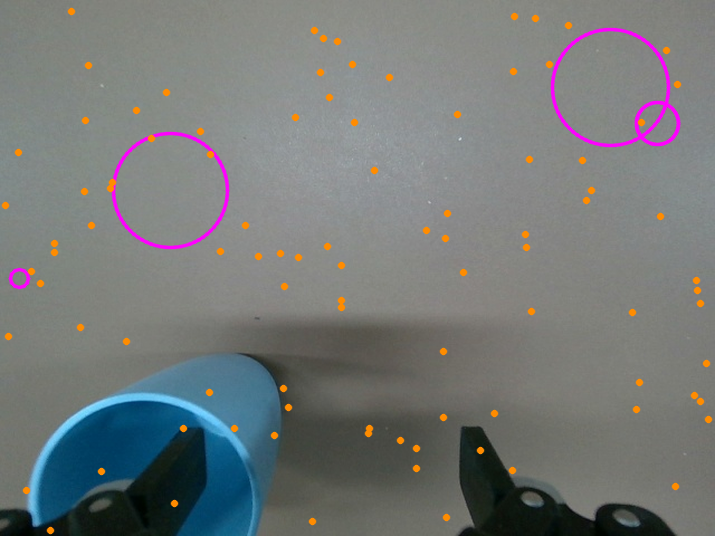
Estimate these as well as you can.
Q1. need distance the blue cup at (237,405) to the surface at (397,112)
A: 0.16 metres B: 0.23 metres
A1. A

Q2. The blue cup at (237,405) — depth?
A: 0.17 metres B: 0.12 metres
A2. A

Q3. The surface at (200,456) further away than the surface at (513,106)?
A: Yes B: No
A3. B

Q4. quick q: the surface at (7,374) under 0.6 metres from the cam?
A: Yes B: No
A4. A

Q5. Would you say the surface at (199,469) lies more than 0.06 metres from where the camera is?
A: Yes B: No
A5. A

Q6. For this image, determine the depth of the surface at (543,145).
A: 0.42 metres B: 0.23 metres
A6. B

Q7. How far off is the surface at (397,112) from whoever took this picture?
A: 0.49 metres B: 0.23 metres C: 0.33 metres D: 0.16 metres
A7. B

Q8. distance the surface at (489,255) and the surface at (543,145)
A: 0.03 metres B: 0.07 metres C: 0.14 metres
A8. B

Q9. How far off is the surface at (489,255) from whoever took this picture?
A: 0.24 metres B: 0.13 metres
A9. A

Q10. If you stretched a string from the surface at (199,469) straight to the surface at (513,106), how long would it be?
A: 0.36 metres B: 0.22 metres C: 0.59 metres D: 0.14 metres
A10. B

